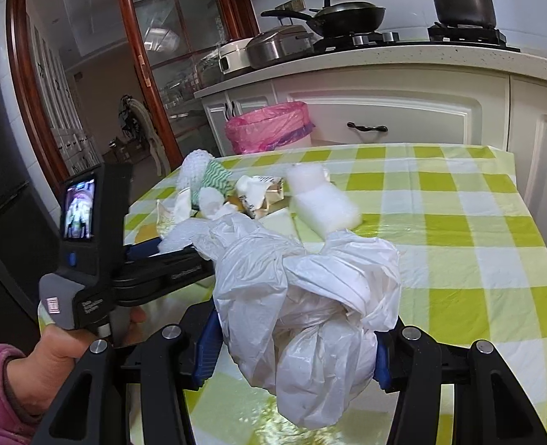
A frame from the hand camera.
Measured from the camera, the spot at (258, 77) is 0.824 metres away.
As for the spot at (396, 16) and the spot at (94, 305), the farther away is the spot at (396, 16).
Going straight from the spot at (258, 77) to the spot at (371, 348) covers 0.939 metres.
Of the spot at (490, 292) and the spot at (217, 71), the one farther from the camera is the spot at (217, 71).
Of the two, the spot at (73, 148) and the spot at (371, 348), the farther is the spot at (73, 148).
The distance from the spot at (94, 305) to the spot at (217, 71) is 1.826 metres.
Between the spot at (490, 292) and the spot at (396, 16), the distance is 1.163 metres.
